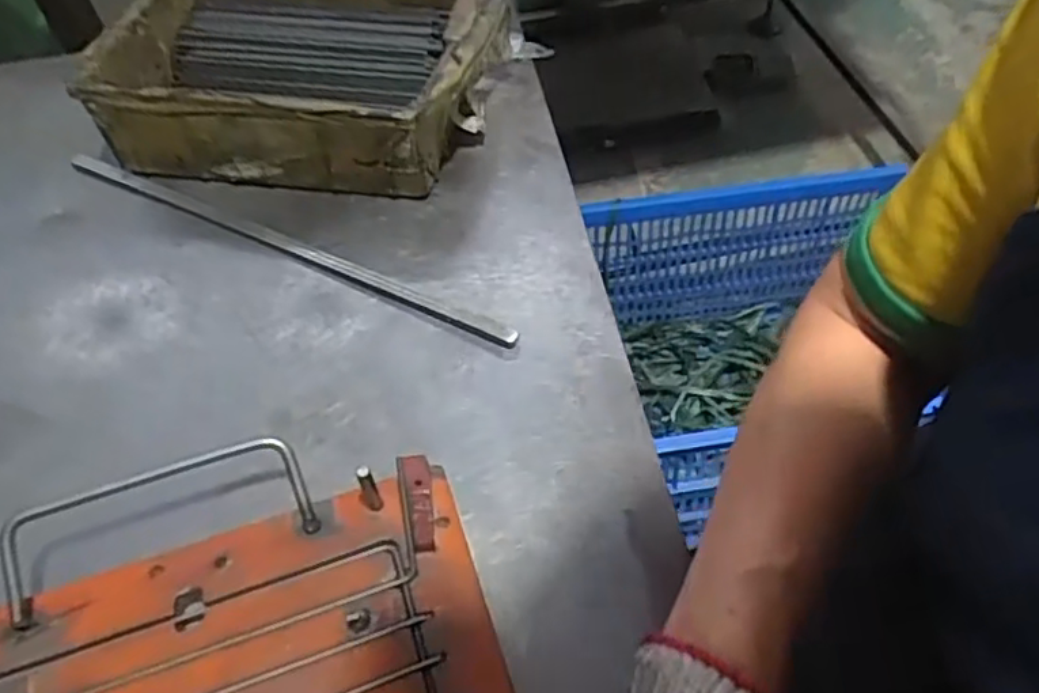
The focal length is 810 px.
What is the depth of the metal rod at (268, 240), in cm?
52.5
